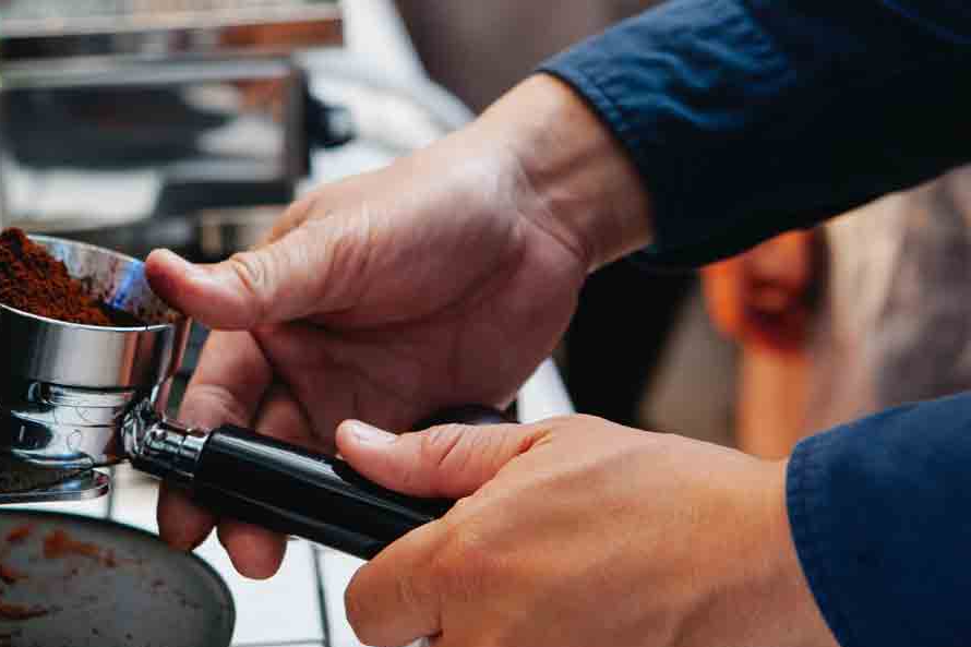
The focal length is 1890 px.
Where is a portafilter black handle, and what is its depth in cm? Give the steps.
Pixel: (292, 484)
Edges: (133, 462), (450, 505)
Apparent span = √((450 − 133)² + (505 − 462)²) = 320 px
Physical span ≈ 9.6 cm
Distance from the camera = focal length × physical span / apparent span = 1890 × 9.6 / 320 = 56.7 cm
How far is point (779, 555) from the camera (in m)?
0.51
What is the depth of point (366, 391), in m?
0.71
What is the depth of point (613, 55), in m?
0.71
